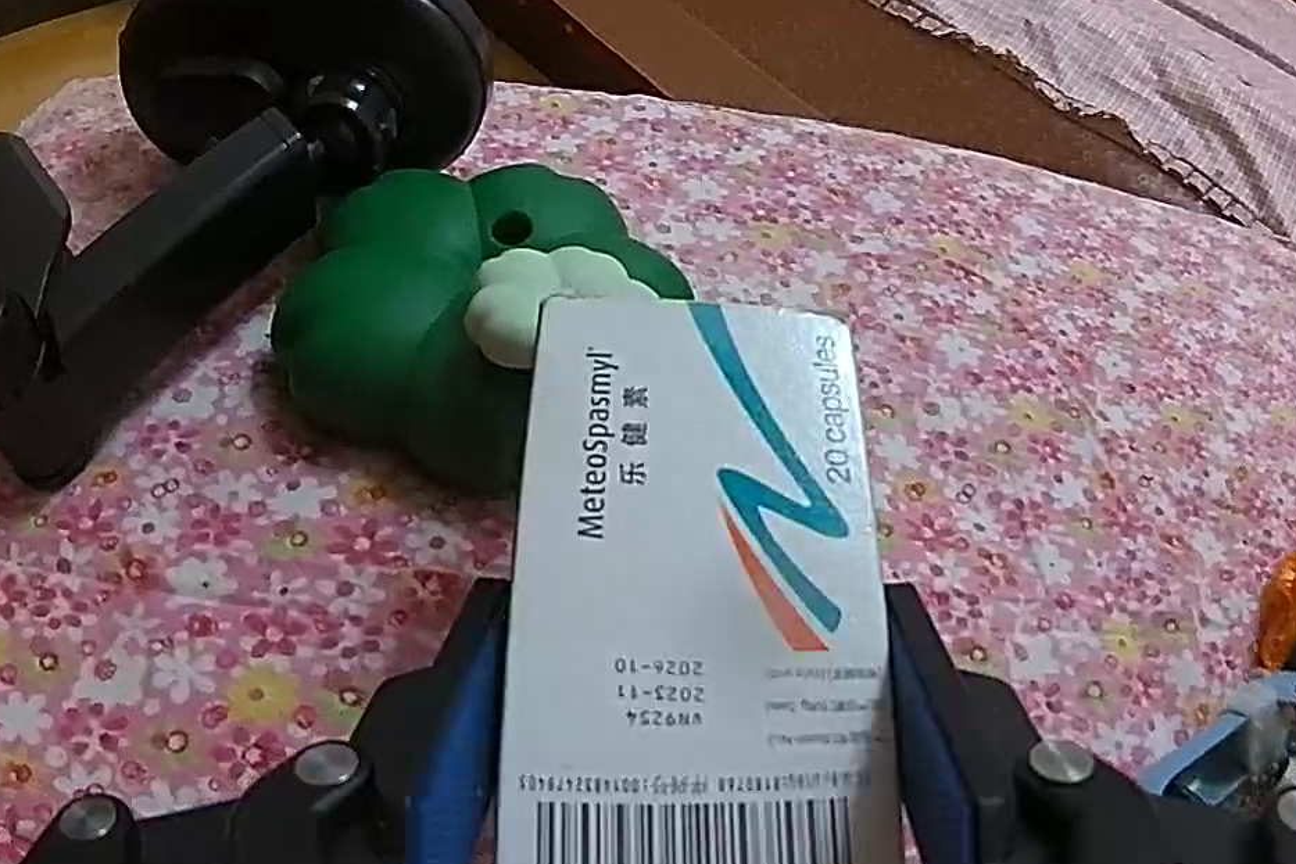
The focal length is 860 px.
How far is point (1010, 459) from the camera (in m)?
0.206
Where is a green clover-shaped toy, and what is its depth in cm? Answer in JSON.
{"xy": [404, 337], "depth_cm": 16.0}
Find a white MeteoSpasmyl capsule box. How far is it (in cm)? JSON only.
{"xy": [697, 720], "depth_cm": 9.5}
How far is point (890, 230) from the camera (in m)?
0.264
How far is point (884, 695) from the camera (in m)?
0.099
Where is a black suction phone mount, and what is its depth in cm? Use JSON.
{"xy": [318, 68], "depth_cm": 18.8}
